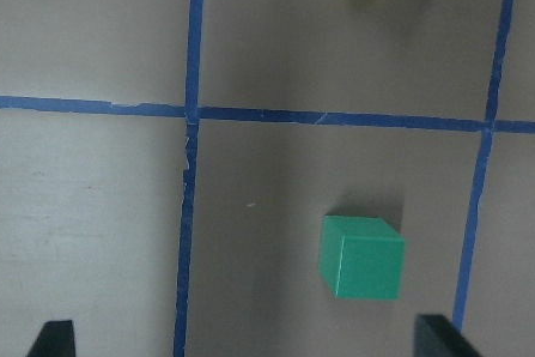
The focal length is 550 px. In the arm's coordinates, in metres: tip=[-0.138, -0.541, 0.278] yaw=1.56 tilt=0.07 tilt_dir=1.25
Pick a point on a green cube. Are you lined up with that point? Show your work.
Green cube: at (363, 250)
Going straight down, the gripper lands at: (191, 155)
Offset right in the image ≈ 0.123 m
Offset up in the image ≈ -0.068 m
Image right, in the arm's axes = (cos(yaw), sin(yaw)) = (cos(1.56), sin(1.56)) = (0.011, 1.000)
Image up, in the arm's axes = (-sin(yaw), cos(yaw)) = (-1.000, 0.011)
Move = offset right × image right + offset up × image up = 0.123 × (0.011, 1.000) + (-0.068) × (-1.000, 0.011) = (0.069, 0.122) m
New position = tip + move = (-0.138, -0.541) + (0.069, 0.122) = (-0.069, -0.419) m
Distance to move = √(0.069² + 0.122²) = 0.140 m
Lined up (within 0.02 m)? 0.140 ≥ 0.02, so no
